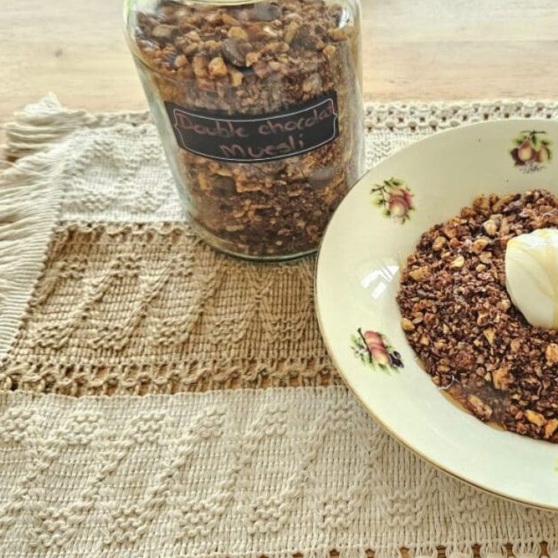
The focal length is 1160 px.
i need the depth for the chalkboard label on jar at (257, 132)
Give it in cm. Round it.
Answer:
50 cm or so.
